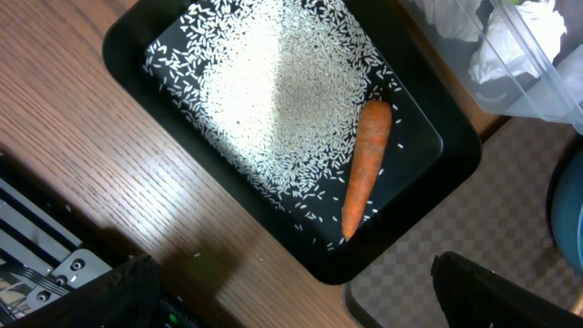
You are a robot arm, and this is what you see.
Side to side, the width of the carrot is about 25 millimeters.
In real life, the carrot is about 123 millimeters long.
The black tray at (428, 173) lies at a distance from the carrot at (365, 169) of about 76 millimeters.
